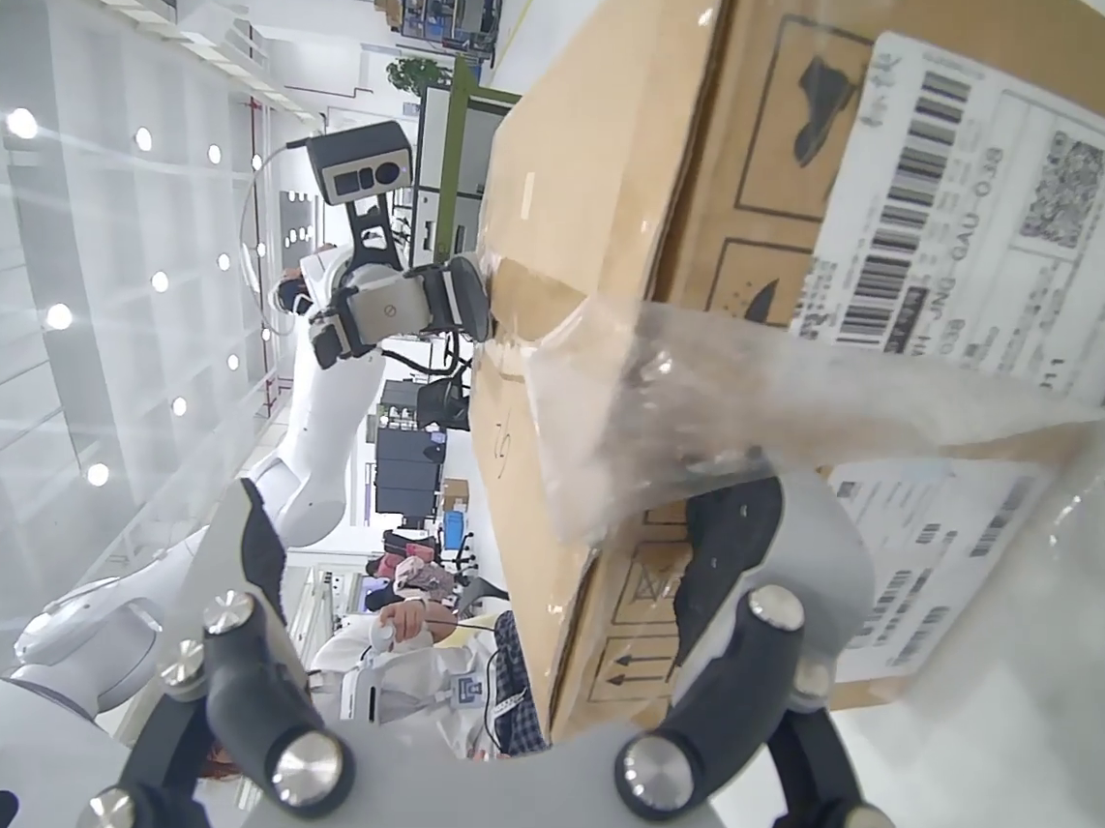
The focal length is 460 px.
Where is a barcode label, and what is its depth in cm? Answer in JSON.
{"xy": [942, 97], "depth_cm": 7.6}
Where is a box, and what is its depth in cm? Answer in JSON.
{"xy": [680, 157], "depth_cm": 8.2}
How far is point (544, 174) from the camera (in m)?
0.177
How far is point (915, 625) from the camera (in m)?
0.154
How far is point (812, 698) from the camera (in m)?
0.070
